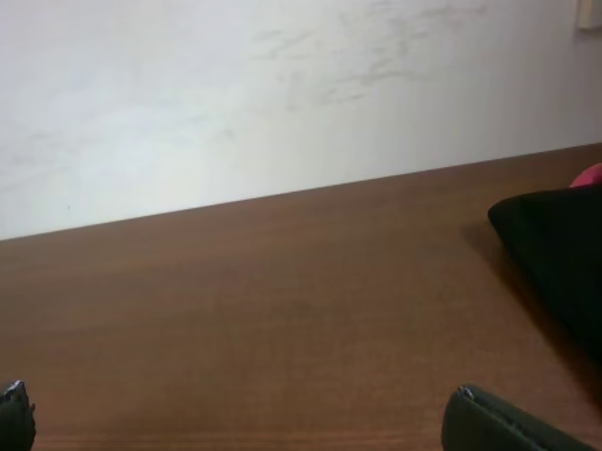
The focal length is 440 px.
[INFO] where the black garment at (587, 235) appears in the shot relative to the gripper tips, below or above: above
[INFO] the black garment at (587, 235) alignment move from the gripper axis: right: 0.28 m; down: 0.07 m
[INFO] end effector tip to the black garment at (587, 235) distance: 0.38 m
